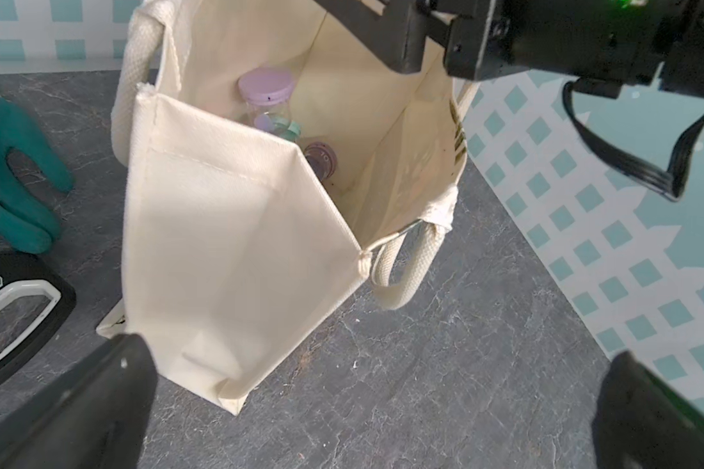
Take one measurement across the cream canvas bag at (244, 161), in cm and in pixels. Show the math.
Physical span ~ 15.4 cm
Edge pixels: (129, 27), (355, 289)
Apparent span = sqrt((355 - 129)**2 + (289 - 27)**2) = 346 px
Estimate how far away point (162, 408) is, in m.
0.35
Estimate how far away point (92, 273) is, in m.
0.39
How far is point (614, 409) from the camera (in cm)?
8.7
